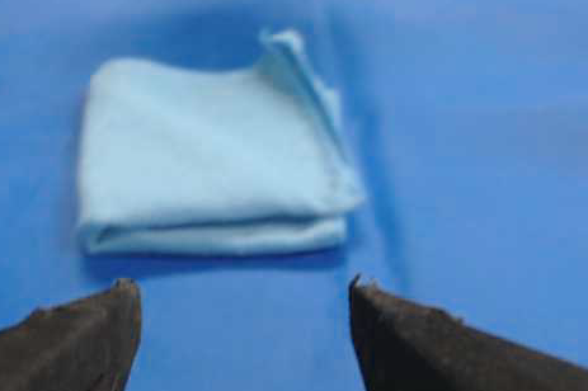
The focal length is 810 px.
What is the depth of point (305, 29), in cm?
55.6
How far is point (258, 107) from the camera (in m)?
0.483
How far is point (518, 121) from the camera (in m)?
0.478
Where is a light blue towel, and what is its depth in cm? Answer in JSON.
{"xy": [225, 163], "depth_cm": 44.2}
